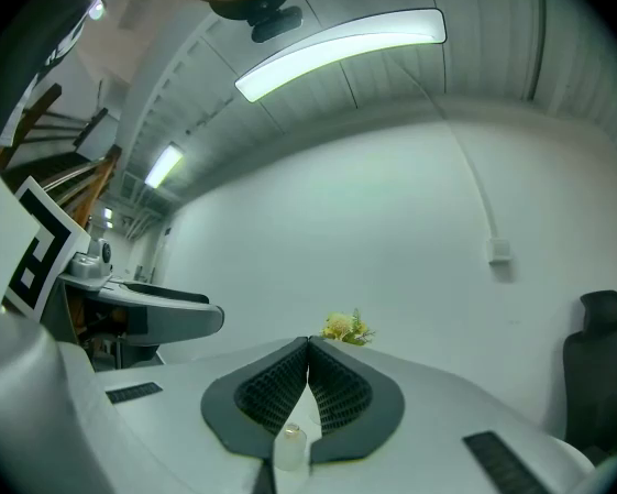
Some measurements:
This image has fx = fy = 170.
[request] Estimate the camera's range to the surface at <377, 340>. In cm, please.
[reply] 55.4 cm
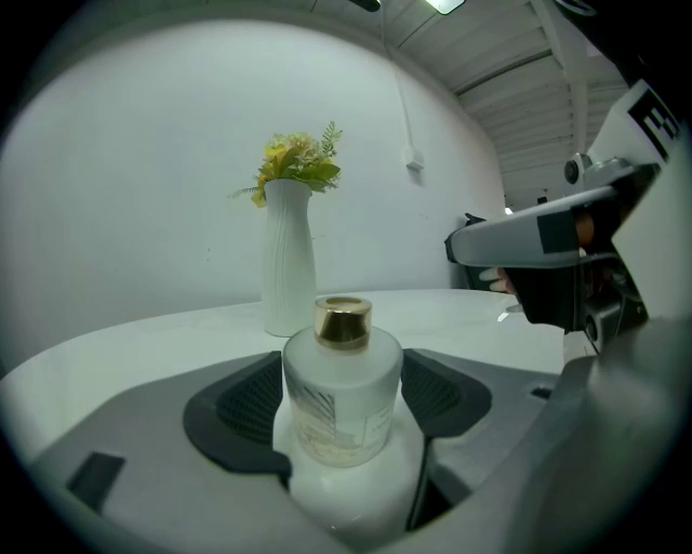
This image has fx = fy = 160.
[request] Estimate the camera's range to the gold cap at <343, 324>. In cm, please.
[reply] 7.1 cm
